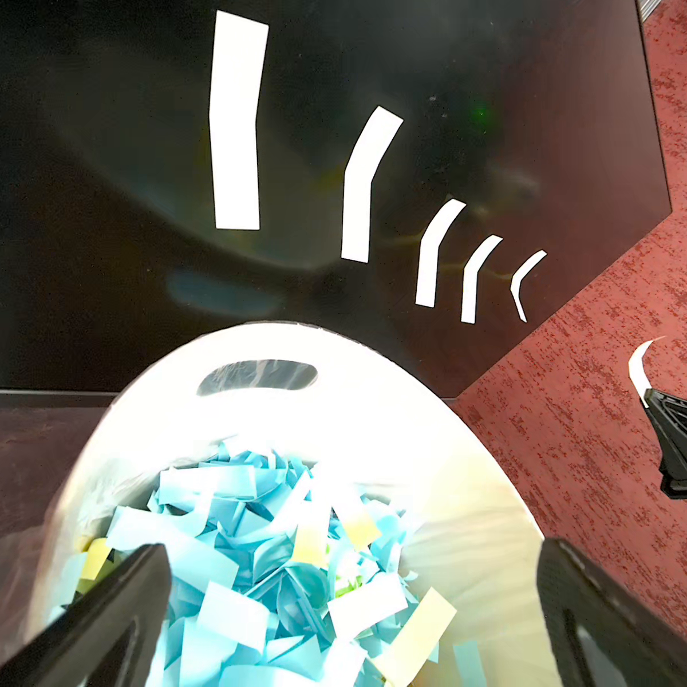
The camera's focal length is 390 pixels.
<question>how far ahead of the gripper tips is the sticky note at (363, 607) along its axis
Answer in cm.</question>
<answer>approximately 7 cm</answer>
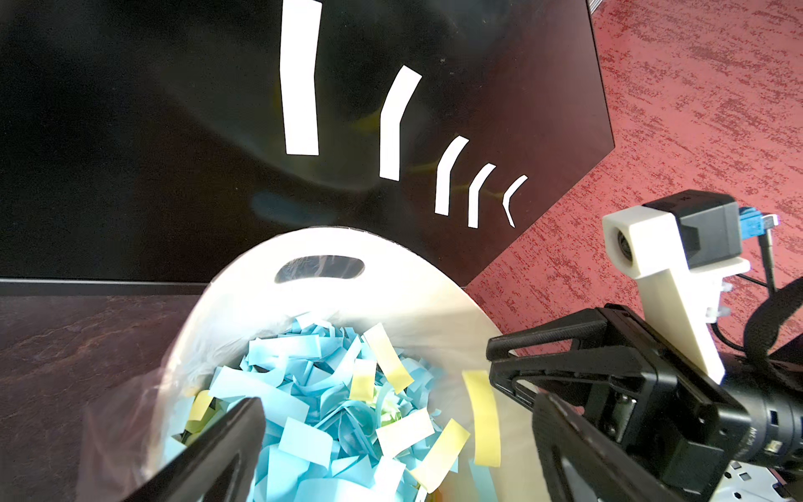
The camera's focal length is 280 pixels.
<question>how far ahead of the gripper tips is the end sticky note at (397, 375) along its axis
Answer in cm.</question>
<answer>approximately 12 cm</answer>
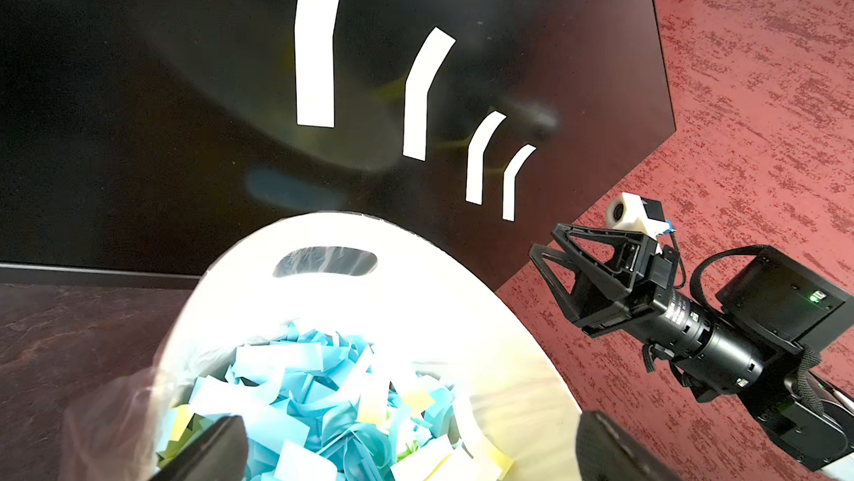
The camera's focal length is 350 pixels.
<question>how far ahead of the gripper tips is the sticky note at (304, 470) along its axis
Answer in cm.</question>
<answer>approximately 5 cm</answer>
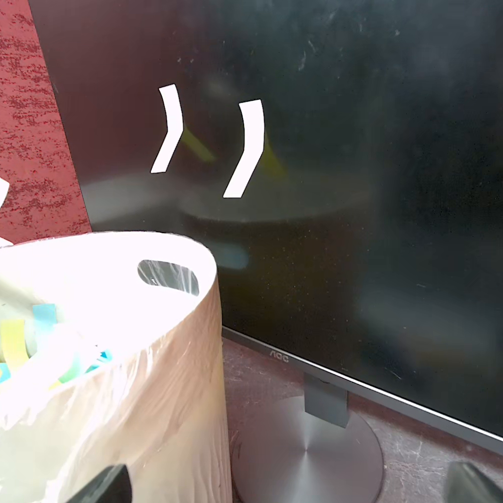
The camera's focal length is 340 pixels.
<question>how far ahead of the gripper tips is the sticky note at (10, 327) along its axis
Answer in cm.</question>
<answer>approximately 22 cm</answer>
